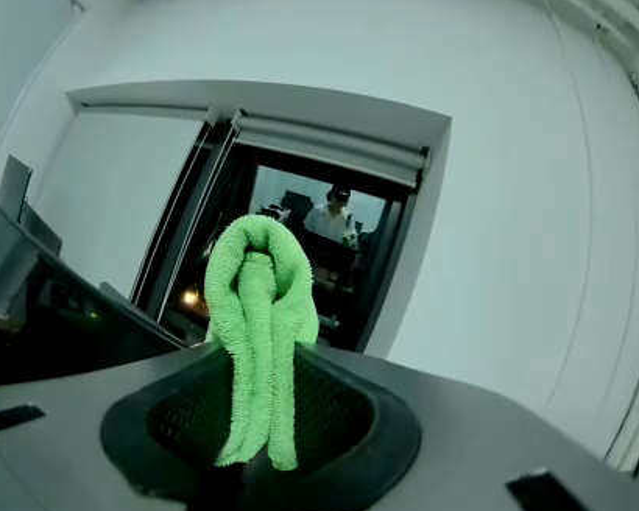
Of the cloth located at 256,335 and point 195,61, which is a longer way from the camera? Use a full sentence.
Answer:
Of the cloth located at 256,335 and point 195,61, the one with the larger depth is point 195,61.
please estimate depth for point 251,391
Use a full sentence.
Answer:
Relative to the camera, point 251,391 sits at a depth of 9.3 cm.
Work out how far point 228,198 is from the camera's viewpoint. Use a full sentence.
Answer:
Along the camera's viewing axis, point 228,198 is 93.7 cm out.
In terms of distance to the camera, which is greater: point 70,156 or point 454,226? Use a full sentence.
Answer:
Checking point 70,156 against point 454,226, the farther from the camera turns out to be point 70,156.
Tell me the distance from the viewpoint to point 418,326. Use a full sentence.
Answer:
The camera is separated from point 418,326 by 51.1 cm.
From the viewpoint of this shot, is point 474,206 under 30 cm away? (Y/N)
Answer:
N
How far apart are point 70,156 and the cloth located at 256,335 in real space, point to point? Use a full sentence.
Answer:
In the real scene, point 70,156 and the cloth located at 256,335 are separated by 178.6 cm, point to point.
